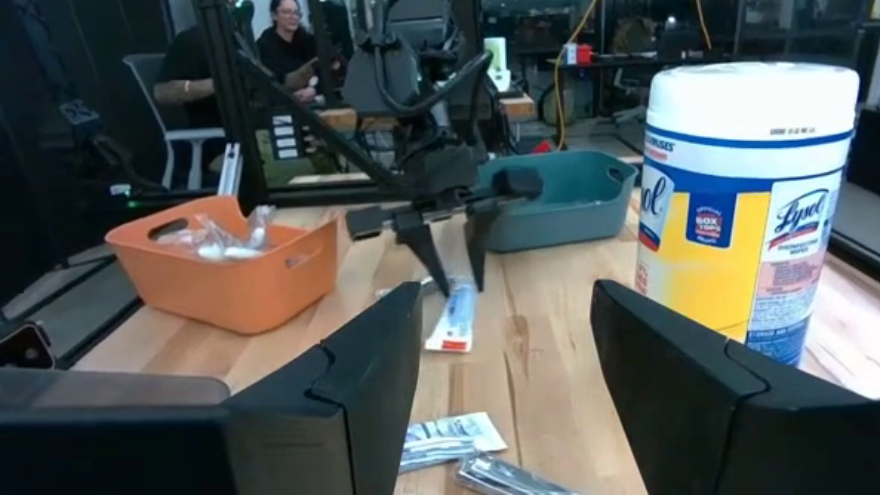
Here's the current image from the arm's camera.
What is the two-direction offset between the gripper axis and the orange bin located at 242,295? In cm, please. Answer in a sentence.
To line the gripper up with the orange bin located at 242,295 in its own frame, it should move 21.0 centimetres left and 14.2 centimetres down.
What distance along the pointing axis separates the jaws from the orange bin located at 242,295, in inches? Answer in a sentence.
Along the gripper's pointing direction, the orange bin located at 242,295 lies ahead of the fingertips by 10.6 inches.
